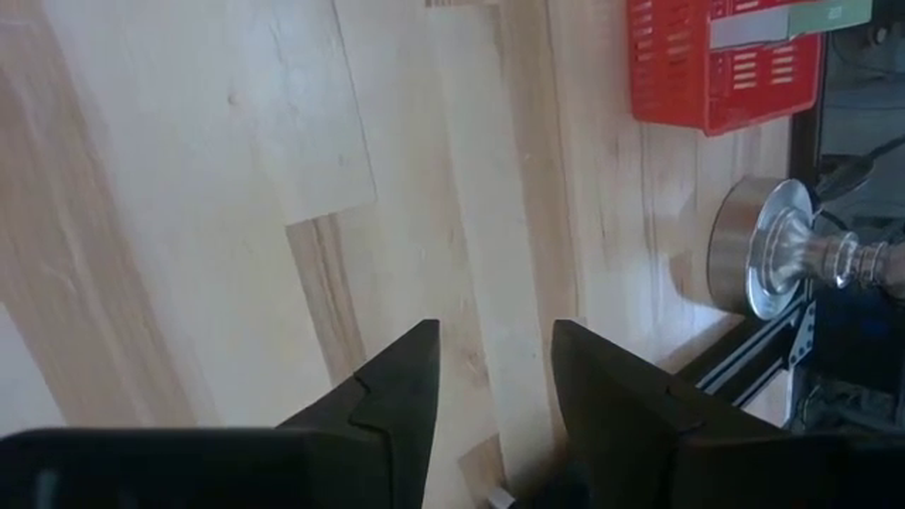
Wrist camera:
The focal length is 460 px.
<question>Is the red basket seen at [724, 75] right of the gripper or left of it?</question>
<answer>Right</answer>
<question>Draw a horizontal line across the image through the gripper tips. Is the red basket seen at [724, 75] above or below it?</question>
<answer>Above</answer>
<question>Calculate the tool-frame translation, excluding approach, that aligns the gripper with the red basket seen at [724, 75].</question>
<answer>Right by 0.197 metres, up by 0.063 metres</answer>
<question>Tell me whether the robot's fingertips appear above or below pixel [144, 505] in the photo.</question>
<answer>Above</answer>
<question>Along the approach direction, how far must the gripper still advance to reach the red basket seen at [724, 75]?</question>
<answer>0.280 metres</answer>
